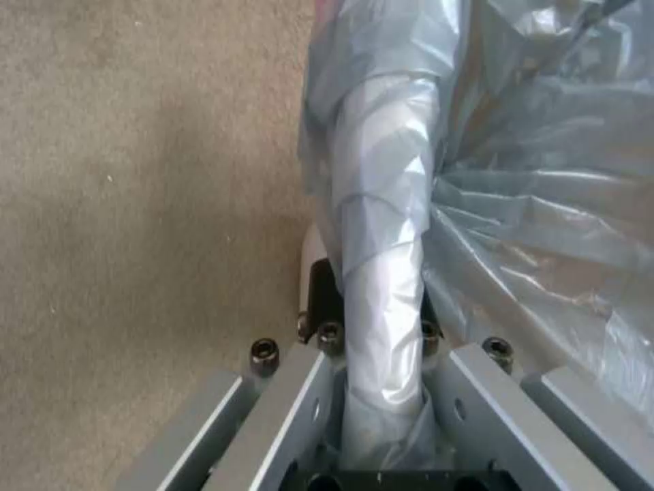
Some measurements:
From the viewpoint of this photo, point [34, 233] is 0.271 m away.
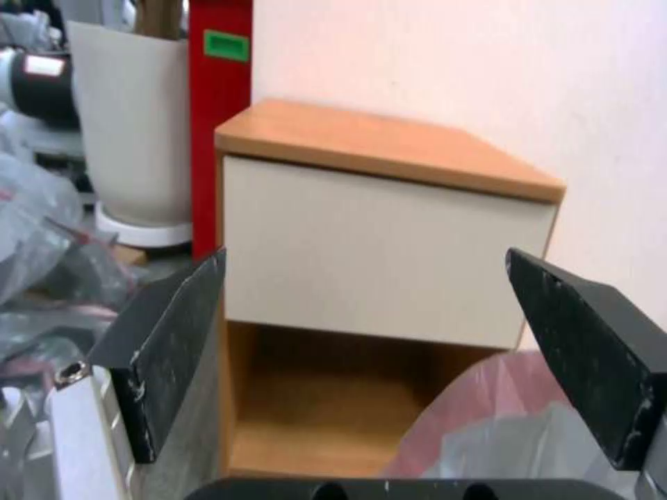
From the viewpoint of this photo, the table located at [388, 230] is 0.367 m away.
